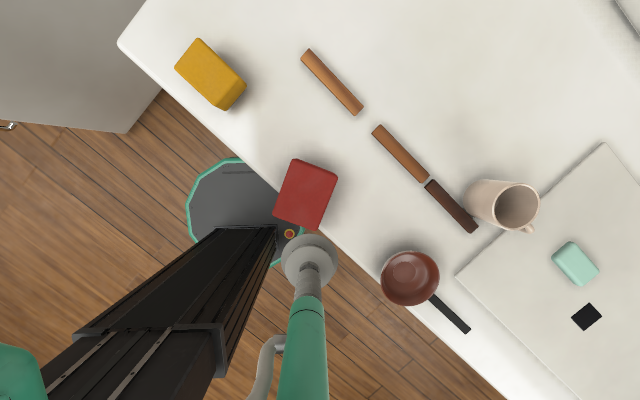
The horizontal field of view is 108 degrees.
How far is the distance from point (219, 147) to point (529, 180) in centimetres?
126.5

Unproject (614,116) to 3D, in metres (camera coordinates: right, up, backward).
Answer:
(0.527, 0.149, -0.422)

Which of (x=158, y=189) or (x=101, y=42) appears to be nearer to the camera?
(x=101, y=42)

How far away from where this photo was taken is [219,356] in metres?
0.454

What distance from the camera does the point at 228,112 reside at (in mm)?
405

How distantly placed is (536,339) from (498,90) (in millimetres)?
510

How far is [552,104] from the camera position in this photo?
41.5cm

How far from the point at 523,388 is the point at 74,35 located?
1.543 m

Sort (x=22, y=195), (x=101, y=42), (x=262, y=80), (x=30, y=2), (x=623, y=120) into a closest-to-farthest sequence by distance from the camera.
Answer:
(x=262, y=80) → (x=623, y=120) → (x=30, y=2) → (x=101, y=42) → (x=22, y=195)

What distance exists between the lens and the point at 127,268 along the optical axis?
137.5 centimetres

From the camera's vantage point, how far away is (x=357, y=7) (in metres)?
0.381

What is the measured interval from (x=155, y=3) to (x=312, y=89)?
0.912ft

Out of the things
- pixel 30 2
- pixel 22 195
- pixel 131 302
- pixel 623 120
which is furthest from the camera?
pixel 22 195

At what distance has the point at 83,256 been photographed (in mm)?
1356

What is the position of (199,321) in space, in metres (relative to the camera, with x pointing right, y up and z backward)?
(-0.238, -0.240, -0.466)

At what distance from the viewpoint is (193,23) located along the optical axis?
0.379m

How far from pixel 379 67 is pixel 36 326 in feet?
7.598

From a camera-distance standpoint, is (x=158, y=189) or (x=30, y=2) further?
(x=158, y=189)

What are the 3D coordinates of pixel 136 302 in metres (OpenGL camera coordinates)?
(-0.416, -0.232, -0.534)

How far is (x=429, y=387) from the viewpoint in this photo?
1.578 metres

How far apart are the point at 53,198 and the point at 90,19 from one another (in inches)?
42.74

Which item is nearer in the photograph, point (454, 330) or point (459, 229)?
point (459, 229)

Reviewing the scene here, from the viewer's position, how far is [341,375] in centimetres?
154.5
